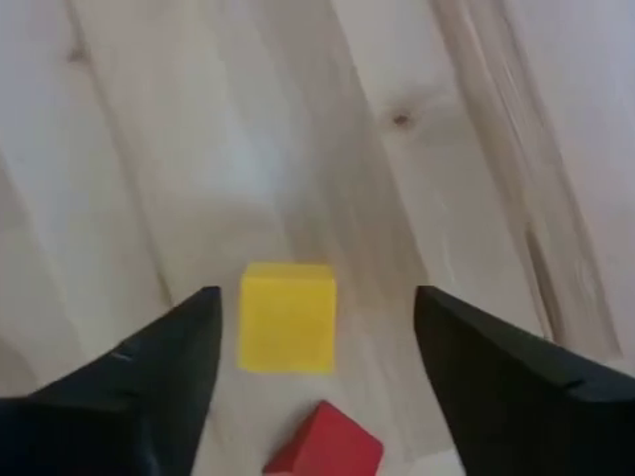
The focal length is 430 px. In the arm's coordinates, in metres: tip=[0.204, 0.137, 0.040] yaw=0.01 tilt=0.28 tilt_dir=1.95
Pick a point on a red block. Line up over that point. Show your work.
Red block: pixel (324, 444)
Going straight down, the gripper lands at: (329, 290)
Gap right in the picture ~ -0.001 m
Gap up in the picture ~ -0.059 m
Picture right, in the arm's axes = (cos(yaw), sin(yaw)) = (cos(0.01), sin(0.01)) = (1.000, 0.010)
Picture up, in the arm's axes = (-sin(yaw), cos(yaw)) = (-0.010, 1.000)
Move = gap right * picture right + gap up * picture up = -0.001 * (1.000, 0.010) + (-0.059) * (-0.010, 1.000) = (0.000, -0.059) m
New position = tip + move = (0.204, 0.137) + (0.000, -0.059) = (0.204, 0.078) m
Distance to move = sqrt(0.000**2 + (-0.059)**2) = 0.059 m
Lined up to begin with (within 0.02 m)? 0.059 >= 0.02, so no
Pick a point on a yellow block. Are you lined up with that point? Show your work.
Yellow block: pixel (289, 317)
Going straight down, the gripper lands at: (329, 290)
Gap right in the picture ~ -0.012 m
Gap up in the picture ~ -0.008 m
Picture right, in the arm's axes = (cos(yaw), sin(yaw)) = (cos(0.01), sin(0.01)) = (1.000, 0.010)
Picture up, in the arm's axes = (-sin(yaw), cos(yaw)) = (-0.010, 1.000)
Move = gap right * picture right + gap up * picture up = -0.012 * (1.000, 0.010) + (-0.008) * (-0.010, 1.000) = (-0.012, -0.008) m
New position = tip + move = (0.204, 0.137) + (-0.012, -0.008) = (0.192, 0.129) m
Distance to move = sqrt((-0.012)**2 + (-0.008)**2) = 0.014 m
Lined up (within 0.02 m)? 0.014 < 0.02, so yes
